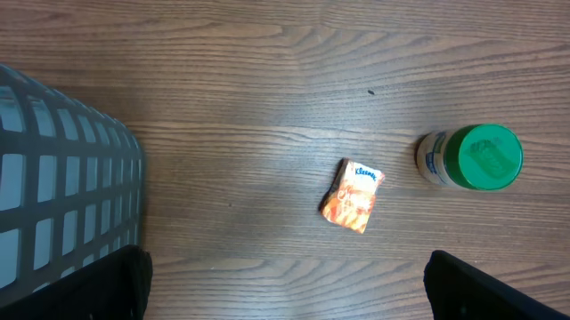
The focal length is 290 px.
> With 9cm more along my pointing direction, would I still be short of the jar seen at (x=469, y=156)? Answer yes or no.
yes
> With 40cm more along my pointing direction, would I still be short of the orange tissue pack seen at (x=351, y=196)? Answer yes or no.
no
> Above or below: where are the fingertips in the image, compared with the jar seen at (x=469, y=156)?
below
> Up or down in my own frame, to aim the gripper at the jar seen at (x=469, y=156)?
down
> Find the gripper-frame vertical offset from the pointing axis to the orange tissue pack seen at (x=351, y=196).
down by 10.7cm
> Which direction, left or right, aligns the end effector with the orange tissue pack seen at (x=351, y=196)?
right
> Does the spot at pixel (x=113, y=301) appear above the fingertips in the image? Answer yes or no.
no
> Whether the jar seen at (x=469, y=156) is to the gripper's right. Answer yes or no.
yes
